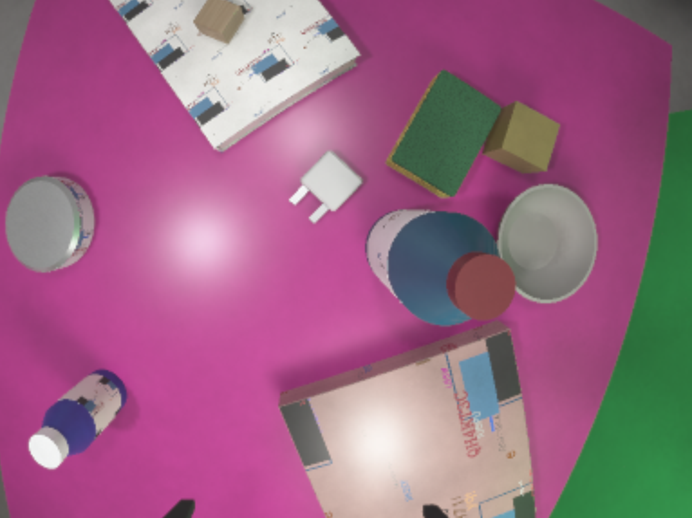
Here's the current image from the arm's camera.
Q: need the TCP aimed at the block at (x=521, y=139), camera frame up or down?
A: Needs to go up.
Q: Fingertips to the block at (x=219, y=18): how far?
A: It measures 32.2 cm.
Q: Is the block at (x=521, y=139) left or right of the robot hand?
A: Going by the photo, right.
